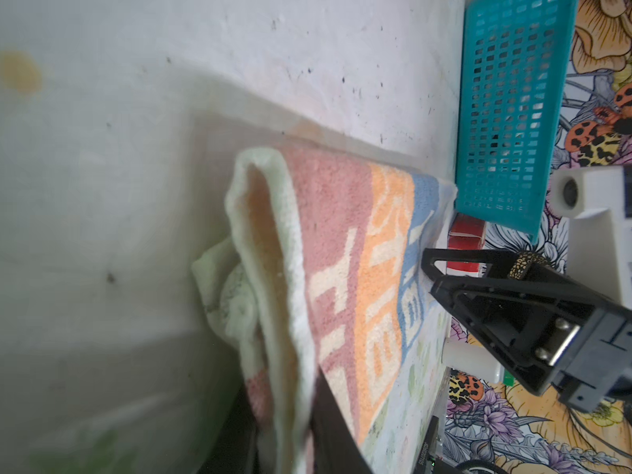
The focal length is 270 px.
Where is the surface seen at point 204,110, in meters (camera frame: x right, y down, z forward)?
(-0.030, -0.031, 0.066)

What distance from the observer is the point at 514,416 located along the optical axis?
0.688 metres

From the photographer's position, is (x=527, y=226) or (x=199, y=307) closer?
(x=199, y=307)

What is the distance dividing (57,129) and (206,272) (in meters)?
0.042

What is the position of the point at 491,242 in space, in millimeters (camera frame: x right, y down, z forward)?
(388, 11, 648)

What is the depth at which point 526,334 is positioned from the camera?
19.1 cm

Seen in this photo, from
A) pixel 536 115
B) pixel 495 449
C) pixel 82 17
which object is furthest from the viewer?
pixel 495 449

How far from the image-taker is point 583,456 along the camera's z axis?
0.643m

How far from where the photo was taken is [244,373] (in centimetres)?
7.0

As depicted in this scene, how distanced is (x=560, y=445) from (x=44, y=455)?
919 millimetres

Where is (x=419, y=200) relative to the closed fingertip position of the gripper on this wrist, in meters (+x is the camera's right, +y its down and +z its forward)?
(0.080, -0.071, 0.091)

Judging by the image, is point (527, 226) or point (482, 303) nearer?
point (482, 303)

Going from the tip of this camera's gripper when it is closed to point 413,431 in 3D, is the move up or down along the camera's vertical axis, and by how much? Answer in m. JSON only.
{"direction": "down", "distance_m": 0.196}

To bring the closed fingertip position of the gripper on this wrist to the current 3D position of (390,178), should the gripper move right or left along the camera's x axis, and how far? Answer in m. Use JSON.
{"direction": "right", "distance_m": 0.046}

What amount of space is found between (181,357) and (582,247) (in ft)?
0.879

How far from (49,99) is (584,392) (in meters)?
0.275

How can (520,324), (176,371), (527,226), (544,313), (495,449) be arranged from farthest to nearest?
(495,449) → (527,226) → (520,324) → (544,313) → (176,371)

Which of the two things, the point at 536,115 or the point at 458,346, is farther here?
the point at 458,346

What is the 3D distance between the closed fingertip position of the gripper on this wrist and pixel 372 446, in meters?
0.192

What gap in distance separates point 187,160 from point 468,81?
18.01 inches

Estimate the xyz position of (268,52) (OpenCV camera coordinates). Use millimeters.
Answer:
(-16, -55, 83)

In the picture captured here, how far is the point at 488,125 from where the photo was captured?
0.403 metres

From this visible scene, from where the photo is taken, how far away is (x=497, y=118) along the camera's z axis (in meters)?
0.397

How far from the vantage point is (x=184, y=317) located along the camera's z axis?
0.071m

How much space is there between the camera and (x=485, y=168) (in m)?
0.424

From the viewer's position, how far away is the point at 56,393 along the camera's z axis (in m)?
0.049
